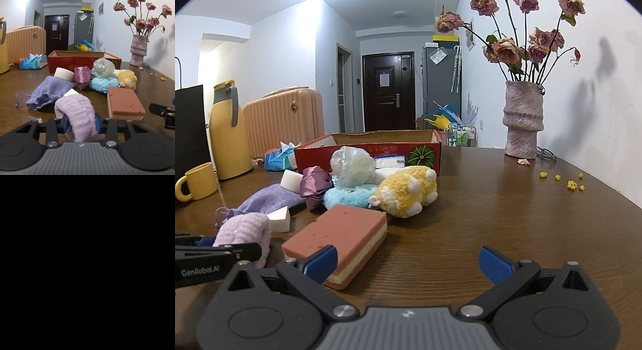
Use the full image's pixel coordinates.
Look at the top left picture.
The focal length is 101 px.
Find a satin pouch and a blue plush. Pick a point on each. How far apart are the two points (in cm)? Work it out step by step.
Satin pouch: pixel (82, 76), depth ≈ 27.8 cm
Blue plush: pixel (103, 83), depth ≈ 26.8 cm
Offset across the image ≈ 5.8 cm
Depth offset = 27.8 - 26.8 = 1.0 cm
Distance = √(offset across the image² + depth offset²) = √(5.8² + 1.0²) = 5.9 cm
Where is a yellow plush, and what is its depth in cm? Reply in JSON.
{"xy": [127, 79], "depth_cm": 26.9}
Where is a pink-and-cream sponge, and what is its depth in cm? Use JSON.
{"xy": [123, 103], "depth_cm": 19.0}
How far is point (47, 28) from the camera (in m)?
3.959
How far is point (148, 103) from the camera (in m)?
0.250
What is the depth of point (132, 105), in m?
0.187
